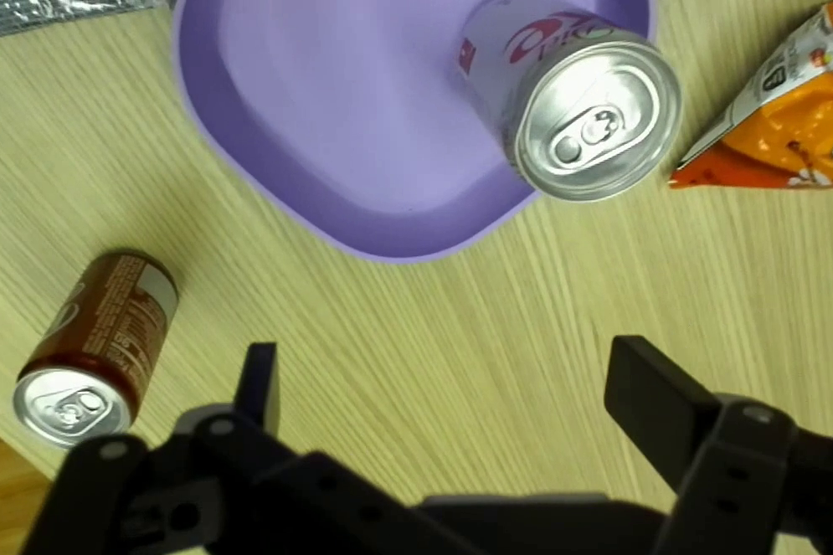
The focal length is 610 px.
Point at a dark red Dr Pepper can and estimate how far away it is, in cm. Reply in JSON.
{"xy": [110, 327], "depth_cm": 29.6}
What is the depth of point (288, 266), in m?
0.36
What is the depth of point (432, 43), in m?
0.29
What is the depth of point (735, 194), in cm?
33.0
